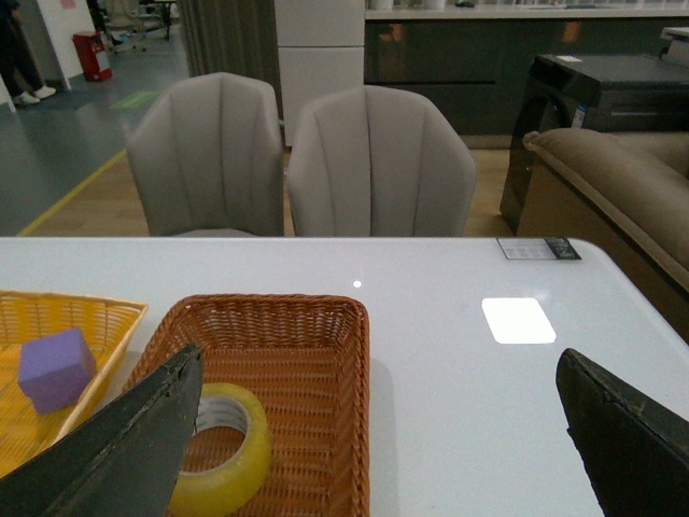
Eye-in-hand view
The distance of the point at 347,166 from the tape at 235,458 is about 79.7 cm.
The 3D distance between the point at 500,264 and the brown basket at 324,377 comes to 41.9 cm.
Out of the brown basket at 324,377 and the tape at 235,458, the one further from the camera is the brown basket.
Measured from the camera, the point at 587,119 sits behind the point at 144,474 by 152.7 cm.
